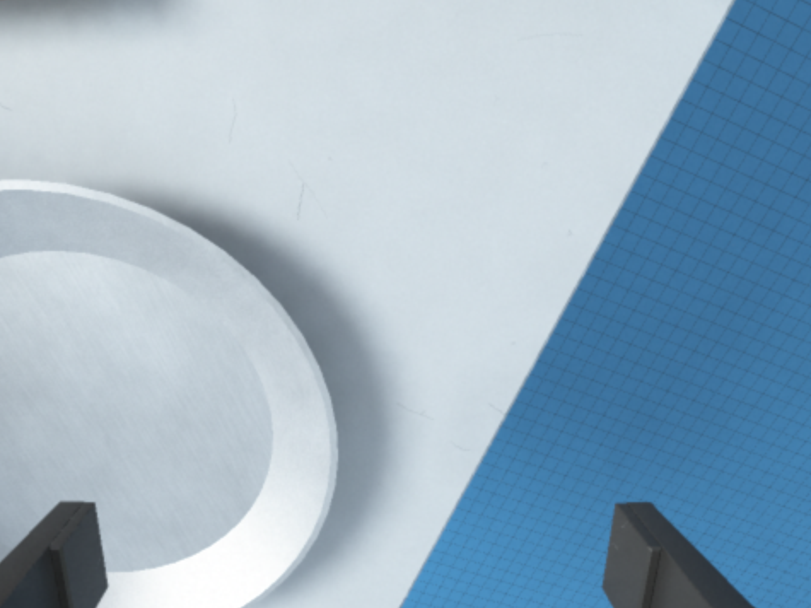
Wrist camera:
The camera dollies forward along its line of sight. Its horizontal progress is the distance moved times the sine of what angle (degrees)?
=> 20
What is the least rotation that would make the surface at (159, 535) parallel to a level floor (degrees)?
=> 0
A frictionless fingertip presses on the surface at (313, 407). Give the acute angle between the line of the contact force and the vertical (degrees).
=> 38
